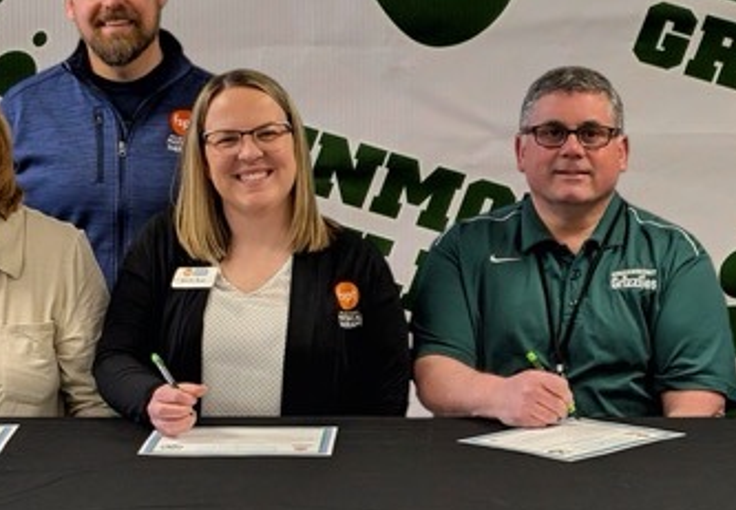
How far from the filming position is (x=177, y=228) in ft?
7.73

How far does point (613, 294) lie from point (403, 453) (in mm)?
706

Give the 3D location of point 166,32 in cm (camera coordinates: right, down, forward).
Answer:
(-44, -49, 318)

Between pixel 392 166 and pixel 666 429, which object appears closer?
pixel 666 429

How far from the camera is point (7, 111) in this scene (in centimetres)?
303

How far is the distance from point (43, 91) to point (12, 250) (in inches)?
28.9

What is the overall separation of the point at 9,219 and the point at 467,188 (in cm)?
138

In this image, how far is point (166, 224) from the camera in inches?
94.0

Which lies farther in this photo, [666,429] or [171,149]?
[171,149]

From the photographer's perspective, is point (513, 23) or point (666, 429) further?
point (513, 23)

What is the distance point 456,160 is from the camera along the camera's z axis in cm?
347

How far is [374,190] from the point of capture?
138 inches

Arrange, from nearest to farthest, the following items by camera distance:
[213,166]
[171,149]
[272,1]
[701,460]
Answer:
[701,460], [213,166], [171,149], [272,1]

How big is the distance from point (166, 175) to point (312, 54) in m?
0.72

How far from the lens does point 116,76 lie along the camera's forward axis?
298cm

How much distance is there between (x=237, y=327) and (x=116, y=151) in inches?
29.8

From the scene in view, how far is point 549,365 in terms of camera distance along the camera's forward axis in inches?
96.8

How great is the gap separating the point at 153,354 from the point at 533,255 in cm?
72

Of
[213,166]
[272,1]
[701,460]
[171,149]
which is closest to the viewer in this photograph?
[701,460]

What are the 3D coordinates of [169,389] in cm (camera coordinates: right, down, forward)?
(-28, 19, 202)

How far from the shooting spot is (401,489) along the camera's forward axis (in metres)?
1.71

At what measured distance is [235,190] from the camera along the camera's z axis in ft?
7.58

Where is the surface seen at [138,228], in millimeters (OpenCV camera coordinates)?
(-459, -52, 2864)
